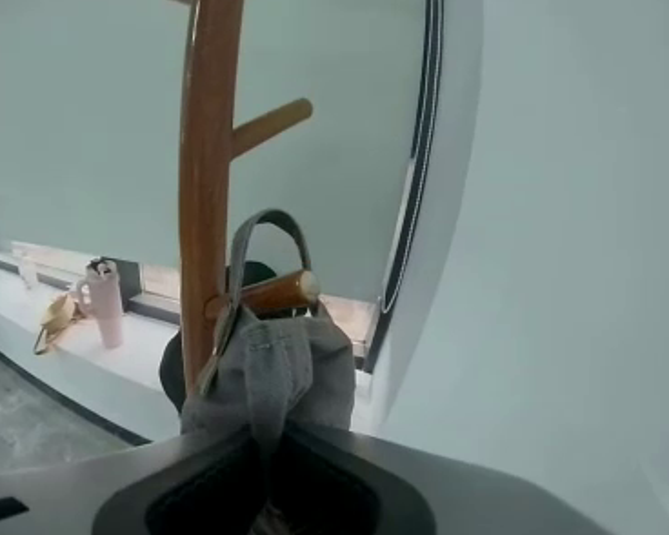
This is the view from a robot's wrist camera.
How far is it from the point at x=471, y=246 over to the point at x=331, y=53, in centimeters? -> Looks like 49.1 cm.
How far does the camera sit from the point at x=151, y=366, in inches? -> It's 24.5 in away.
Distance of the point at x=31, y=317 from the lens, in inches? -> Close to 22.8 in.
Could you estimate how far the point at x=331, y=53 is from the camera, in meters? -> Approximately 0.525 m.
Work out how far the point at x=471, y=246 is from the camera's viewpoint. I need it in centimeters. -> It's roughly 39.4 cm from the lens.
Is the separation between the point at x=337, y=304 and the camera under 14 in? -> No.
